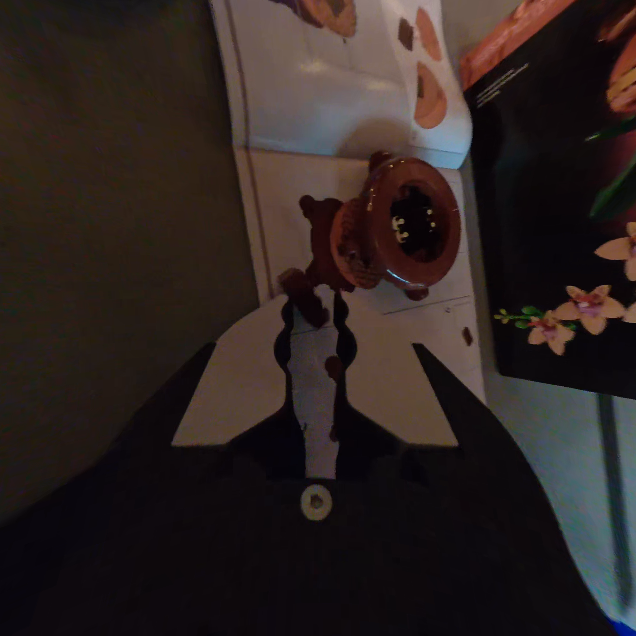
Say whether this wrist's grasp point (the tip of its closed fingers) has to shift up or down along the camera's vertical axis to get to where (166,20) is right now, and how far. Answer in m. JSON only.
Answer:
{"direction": "up", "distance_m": 0.127}

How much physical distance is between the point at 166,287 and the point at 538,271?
241 millimetres

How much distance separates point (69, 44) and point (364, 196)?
5.48 inches

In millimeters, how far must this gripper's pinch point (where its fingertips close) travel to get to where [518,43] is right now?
225

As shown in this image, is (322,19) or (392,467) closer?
(392,467)

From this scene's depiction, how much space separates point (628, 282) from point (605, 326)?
29 mm

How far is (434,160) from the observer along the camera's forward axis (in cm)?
19.7

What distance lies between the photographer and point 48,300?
0.106m

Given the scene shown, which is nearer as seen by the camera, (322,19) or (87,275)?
(87,275)

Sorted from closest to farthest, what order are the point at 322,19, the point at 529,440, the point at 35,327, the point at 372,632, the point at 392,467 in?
the point at 372,632, the point at 392,467, the point at 35,327, the point at 322,19, the point at 529,440

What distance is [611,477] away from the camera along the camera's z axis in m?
0.336

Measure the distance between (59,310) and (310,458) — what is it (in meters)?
0.139

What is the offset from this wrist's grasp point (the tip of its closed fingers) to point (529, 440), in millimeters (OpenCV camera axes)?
(203, 127, 112)

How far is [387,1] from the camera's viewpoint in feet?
0.596

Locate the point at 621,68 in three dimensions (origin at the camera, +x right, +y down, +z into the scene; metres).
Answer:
(0.163, -0.134, 0.143)

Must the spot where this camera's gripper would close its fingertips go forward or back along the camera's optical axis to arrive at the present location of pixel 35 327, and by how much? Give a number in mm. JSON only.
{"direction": "back", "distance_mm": 39}

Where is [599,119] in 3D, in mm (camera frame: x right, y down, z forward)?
(162, -114, 153)

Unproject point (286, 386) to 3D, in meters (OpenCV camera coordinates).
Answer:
(-0.009, 0.020, 0.077)

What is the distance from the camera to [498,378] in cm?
23.5

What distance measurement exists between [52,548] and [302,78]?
0.775 ft

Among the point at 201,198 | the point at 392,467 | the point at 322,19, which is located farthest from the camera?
the point at 322,19

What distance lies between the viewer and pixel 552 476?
273mm

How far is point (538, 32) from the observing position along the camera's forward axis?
6.71 inches

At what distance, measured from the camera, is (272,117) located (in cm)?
14.1

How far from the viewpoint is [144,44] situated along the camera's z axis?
0.119 metres

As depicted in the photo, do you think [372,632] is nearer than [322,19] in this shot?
Yes

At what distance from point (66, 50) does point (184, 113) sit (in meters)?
0.044
